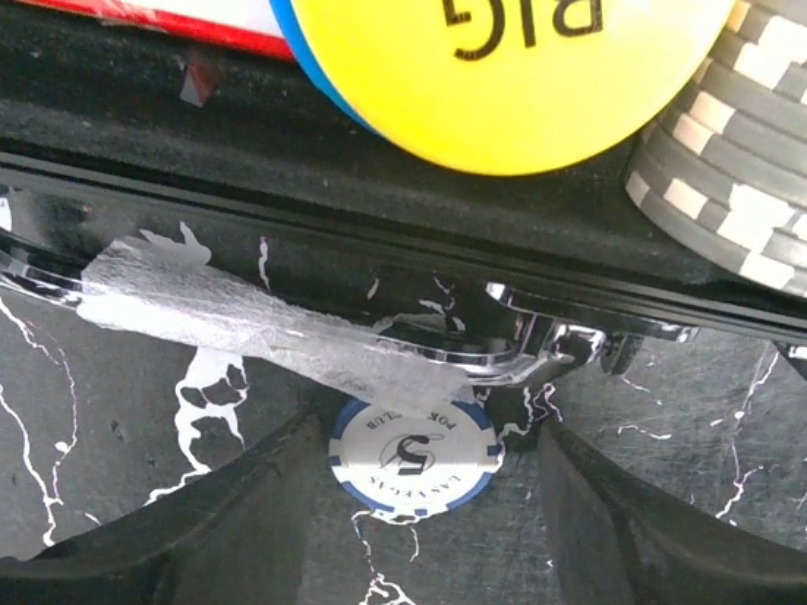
Sideways adjustment for the yellow disc? Use cm.
Answer:
Right: 1.1 cm.
how far is the hand from the blue chip at the finger tips
Use cm.
Answer:
0.6 cm.
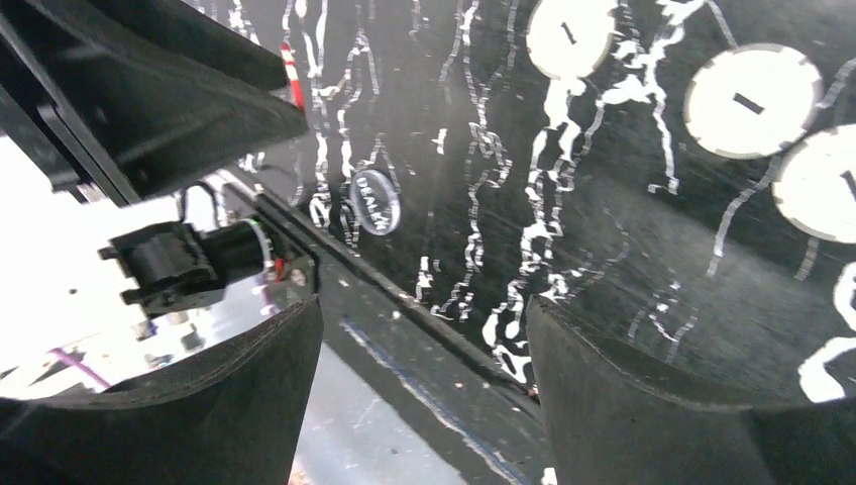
Sideways adjustment for the white discs at (752, 100)?
A: right: 11.9 cm B: left: 11.9 cm
Answer:
A
